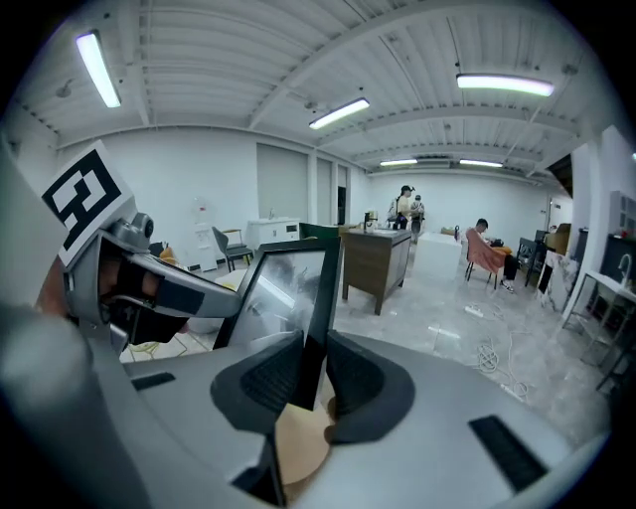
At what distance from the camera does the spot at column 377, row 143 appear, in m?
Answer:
3.22
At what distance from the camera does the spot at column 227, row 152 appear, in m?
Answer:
2.26
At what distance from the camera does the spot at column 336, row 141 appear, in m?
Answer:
3.01
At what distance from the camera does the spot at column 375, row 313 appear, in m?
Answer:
1.35
